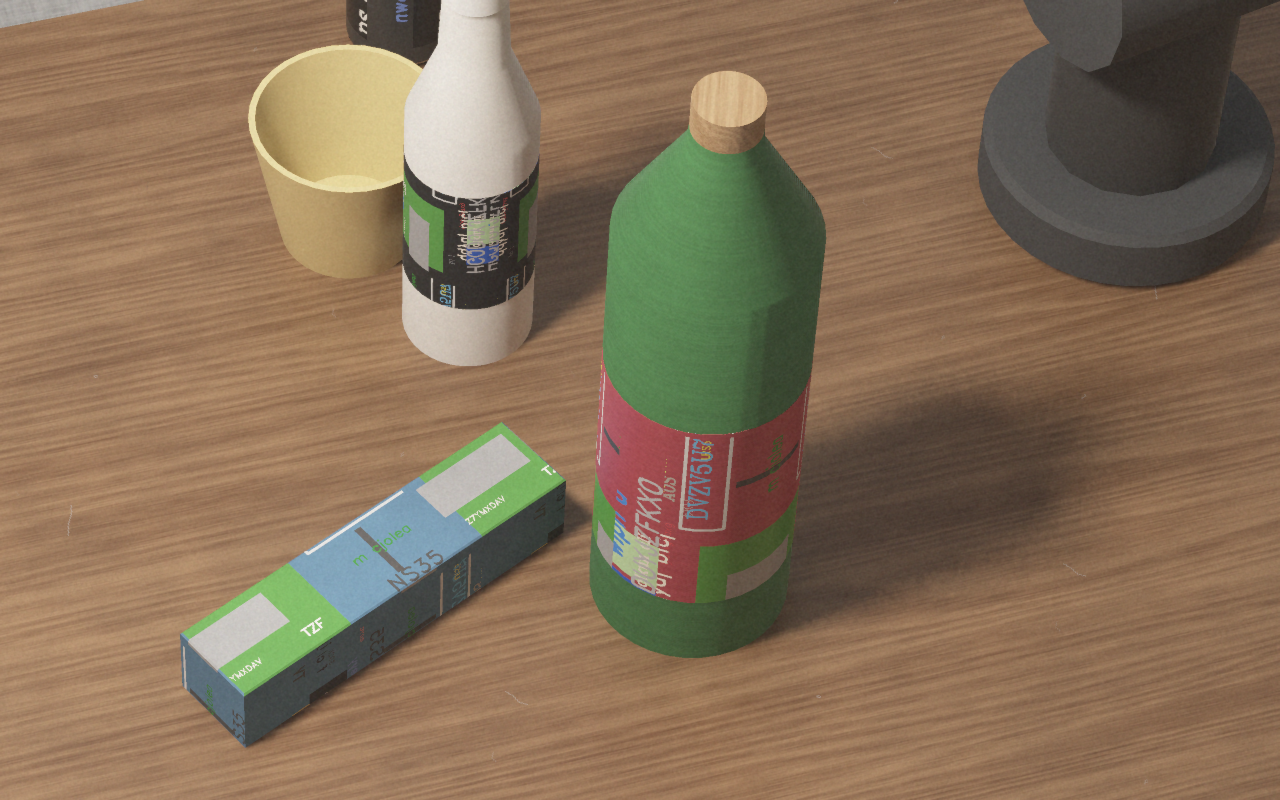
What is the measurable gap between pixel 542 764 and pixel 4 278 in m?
0.365

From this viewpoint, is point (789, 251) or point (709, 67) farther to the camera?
point (709, 67)

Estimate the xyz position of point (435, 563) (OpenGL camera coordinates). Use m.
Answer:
(-0.088, -0.071, -2.150)

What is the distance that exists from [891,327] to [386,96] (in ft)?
0.842

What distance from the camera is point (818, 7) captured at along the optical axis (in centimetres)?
242.4

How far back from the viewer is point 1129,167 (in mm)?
2294

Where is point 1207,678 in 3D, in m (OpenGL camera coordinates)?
(0.248, -0.122, -2.177)

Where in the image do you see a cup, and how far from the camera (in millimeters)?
[336,155], 2328 millimeters

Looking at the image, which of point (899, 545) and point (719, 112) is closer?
point (719, 112)

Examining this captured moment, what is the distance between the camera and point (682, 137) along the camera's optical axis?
1985 mm

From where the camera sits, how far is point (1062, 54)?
2238 mm

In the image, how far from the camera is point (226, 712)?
2126 millimetres

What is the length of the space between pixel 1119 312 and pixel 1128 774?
26.1 cm

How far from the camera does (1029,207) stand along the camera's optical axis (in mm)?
2305

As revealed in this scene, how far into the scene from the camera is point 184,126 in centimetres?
235.7

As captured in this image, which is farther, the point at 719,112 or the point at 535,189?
the point at 535,189

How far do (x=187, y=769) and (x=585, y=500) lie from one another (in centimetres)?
22.7

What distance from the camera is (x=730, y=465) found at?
2070mm
